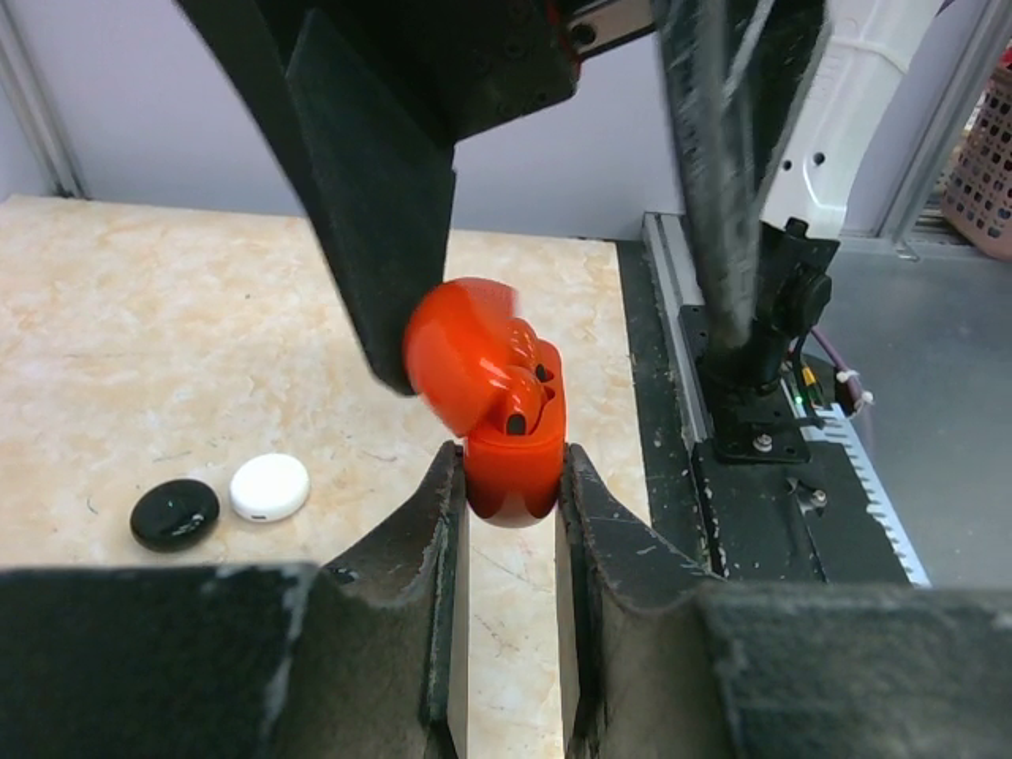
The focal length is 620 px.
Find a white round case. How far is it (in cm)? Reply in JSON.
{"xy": [271, 487], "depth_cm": 38.8}
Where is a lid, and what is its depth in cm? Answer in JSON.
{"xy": [456, 351], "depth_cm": 11.8}
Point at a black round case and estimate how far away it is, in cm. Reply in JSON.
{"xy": [176, 513], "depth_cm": 36.7}
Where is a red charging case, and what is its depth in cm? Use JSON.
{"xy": [509, 468], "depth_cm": 11.2}
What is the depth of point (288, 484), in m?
0.392
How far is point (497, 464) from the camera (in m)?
0.112
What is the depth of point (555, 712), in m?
0.312
